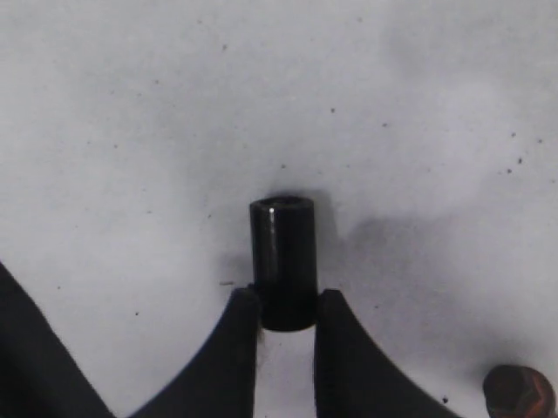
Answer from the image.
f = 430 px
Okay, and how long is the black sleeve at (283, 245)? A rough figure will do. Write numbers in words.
Four centimetres
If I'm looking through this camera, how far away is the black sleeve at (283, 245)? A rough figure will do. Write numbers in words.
Eleven centimetres
